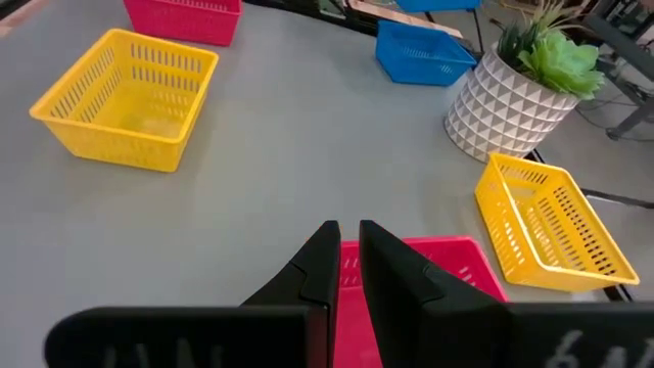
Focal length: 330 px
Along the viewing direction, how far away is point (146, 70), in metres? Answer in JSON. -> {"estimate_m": 0.368}
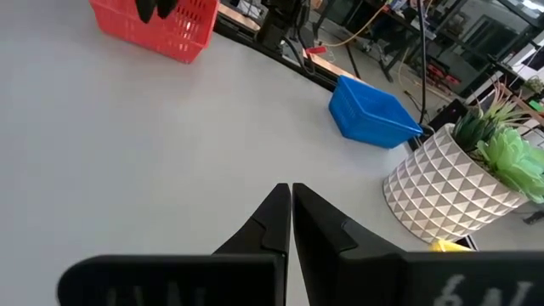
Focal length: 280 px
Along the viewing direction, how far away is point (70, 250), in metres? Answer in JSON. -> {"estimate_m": 0.188}
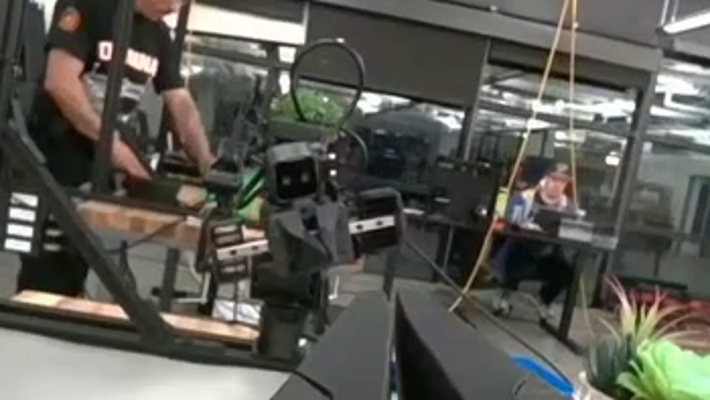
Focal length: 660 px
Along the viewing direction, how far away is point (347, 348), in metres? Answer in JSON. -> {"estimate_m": 0.082}
